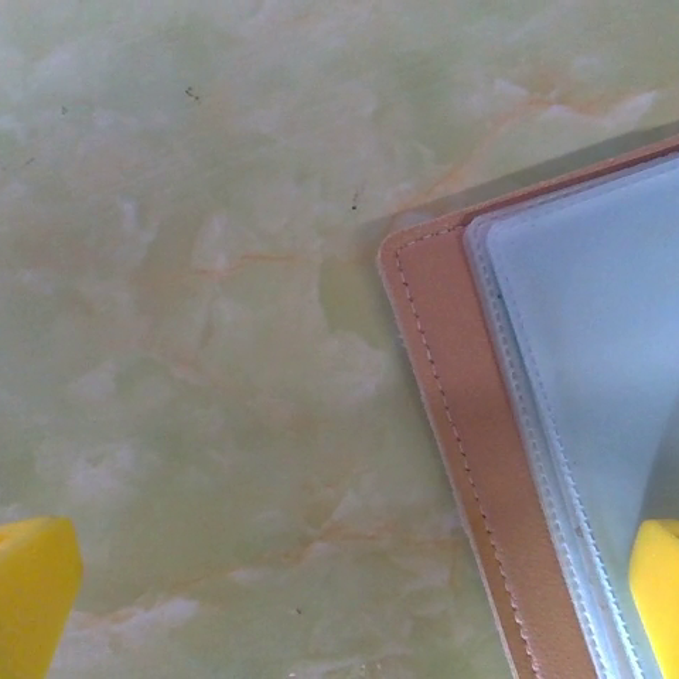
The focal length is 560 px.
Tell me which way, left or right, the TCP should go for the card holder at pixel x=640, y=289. Right.
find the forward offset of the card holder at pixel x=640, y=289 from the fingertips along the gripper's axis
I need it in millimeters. ~25 millimeters.
